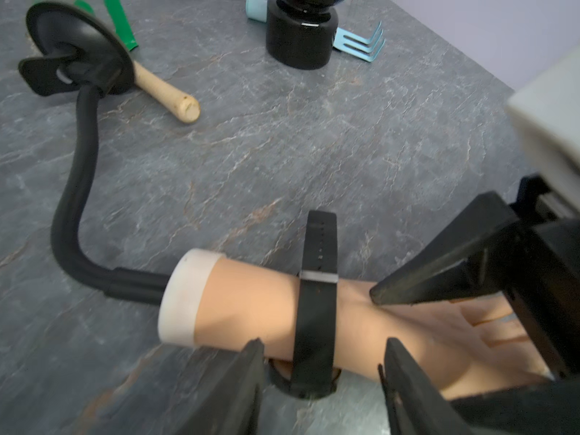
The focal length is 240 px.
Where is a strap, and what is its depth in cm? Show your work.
Pixel: (319, 301)
Opposite edges: (298, 303), (336, 306)
Size in the image = √((336 - 298)² + (306 - 303)²) = 38 px
Real size ≈ 1.9 cm
Depth = focal length × real size / size in the image = 240 × 1.9 / 38 = 12.0 cm
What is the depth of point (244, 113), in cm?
25.9
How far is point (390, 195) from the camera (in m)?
0.247
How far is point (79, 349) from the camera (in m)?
0.136
